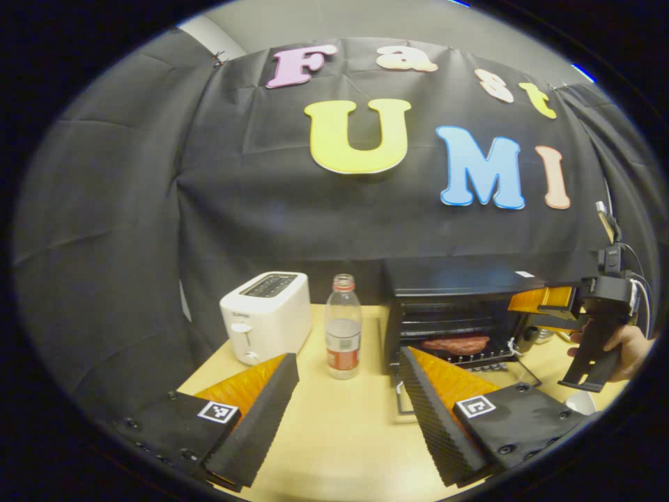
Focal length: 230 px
> Distance of the white toaster at column 267, row 317 from camera < 6 inches?
no
> Is the separation between the black electric oven at column 451, row 283 and the camera under 7 inches?
no
> Given pixel column 293, row 173 and the patty at column 456, row 344, return the one farther from the camera. Reply in plain English.
I'd go with pixel column 293, row 173.
> Which one's nearer, pixel column 231, row 236 or pixel column 400, row 341? Reply in plain English.
Pixel column 400, row 341 is nearer.
> Between pixel column 293, row 173 and the black electric oven at column 451, row 283, how far is it? A rough figure will do. Reply in plain English.
That's roughly 23 inches.
